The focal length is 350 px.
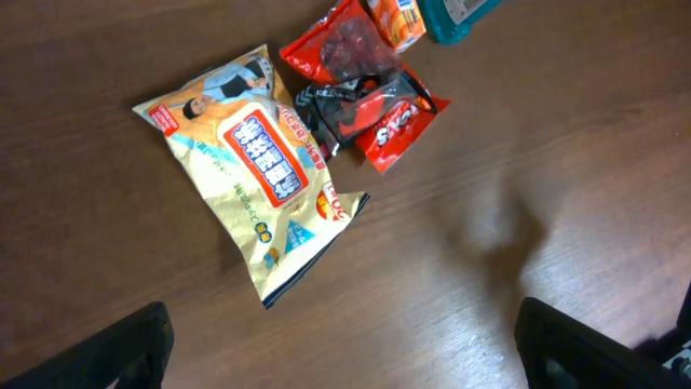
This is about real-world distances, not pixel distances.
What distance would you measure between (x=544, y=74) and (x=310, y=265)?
39.0 cm

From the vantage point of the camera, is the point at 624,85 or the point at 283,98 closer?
the point at 283,98

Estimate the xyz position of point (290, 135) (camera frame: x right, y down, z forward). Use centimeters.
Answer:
(-5.0, -5.4, 31.9)

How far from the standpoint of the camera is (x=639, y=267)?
0.490 meters

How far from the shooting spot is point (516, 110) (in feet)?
1.448

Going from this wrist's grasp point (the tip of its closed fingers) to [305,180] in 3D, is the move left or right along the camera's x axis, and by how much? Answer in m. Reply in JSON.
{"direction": "left", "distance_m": 0.037}

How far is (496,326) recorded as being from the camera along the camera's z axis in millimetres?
427

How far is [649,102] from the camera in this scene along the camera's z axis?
503mm

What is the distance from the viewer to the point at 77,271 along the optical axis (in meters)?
0.312

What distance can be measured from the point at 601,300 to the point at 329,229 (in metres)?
0.411

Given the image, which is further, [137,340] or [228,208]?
[228,208]

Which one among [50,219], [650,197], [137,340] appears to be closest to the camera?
[137,340]

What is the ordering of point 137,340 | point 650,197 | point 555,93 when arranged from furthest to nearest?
point 650,197
point 555,93
point 137,340

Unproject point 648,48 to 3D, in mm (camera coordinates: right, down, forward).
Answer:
(439, -214, 505)

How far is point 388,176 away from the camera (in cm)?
39.3

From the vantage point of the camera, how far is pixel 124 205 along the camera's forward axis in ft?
1.060

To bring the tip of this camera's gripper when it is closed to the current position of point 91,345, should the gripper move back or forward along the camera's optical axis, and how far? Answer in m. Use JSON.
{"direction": "back", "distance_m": 0.027}

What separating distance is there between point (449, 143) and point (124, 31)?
0.355 m

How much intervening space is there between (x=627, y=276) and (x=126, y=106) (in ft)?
2.131

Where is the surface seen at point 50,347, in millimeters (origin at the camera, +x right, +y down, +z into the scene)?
(-261, 134, 305)

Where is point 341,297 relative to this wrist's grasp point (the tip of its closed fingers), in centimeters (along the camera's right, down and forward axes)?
(-0.4, 7.6, 28.1)

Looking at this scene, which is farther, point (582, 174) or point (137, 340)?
point (582, 174)

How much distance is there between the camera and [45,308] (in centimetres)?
30.5

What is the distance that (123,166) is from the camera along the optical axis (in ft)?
1.061

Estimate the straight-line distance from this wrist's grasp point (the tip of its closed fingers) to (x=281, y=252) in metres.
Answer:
0.227

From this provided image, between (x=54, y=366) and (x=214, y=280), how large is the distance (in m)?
0.296

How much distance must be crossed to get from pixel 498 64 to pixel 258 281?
0.381m
